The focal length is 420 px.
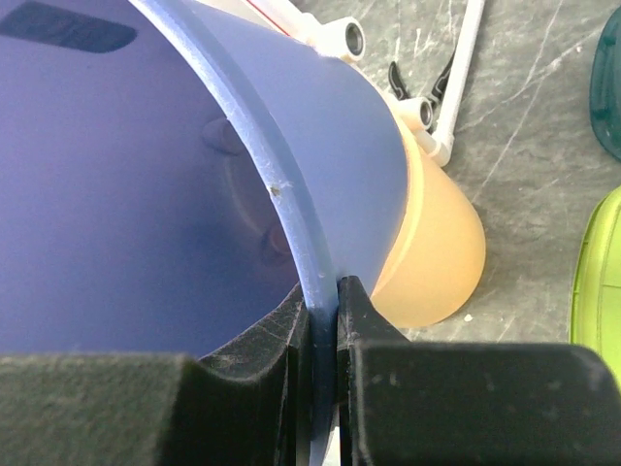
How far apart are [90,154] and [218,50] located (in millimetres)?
183

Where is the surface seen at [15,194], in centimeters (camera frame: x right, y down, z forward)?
(-16.3, -2.1, 24.7)

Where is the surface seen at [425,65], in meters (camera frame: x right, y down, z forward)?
(0.192, -0.278, 0.683)

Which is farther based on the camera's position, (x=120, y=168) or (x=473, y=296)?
(x=473, y=296)

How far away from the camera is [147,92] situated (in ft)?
0.78

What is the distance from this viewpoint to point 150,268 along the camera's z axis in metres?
0.30

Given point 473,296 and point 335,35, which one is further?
point 473,296

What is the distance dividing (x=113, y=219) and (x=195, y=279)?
0.219 feet

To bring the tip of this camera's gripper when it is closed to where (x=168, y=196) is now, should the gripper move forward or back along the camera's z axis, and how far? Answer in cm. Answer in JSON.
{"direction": "forward", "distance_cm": 14.7}

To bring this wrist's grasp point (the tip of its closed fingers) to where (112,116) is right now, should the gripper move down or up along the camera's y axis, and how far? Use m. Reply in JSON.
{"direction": "up", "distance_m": 0.083}

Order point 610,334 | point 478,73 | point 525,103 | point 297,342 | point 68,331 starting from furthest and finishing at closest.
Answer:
1. point 478,73
2. point 525,103
3. point 610,334
4. point 68,331
5. point 297,342

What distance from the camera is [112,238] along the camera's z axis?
0.28 m

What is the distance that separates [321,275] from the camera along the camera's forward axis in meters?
0.11

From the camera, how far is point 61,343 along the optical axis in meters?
0.27

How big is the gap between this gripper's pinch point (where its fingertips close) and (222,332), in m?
0.17

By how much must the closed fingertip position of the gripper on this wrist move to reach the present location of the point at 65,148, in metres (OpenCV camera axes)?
(-0.144, -0.066, 0.097)

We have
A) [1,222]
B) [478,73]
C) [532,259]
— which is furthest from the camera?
[478,73]

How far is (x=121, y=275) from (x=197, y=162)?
0.294 ft

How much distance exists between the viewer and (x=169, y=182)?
29.1cm

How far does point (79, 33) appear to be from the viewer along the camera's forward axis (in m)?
0.19

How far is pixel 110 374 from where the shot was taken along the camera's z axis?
0.113 ft

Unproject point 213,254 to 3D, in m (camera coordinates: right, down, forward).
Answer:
(-0.070, 0.016, 0.316)

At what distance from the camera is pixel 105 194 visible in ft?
0.90

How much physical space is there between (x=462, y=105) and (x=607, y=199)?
0.28 meters

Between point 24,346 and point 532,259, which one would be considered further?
point 532,259

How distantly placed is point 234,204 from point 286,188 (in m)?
0.21

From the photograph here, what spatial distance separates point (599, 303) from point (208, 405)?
0.43 meters
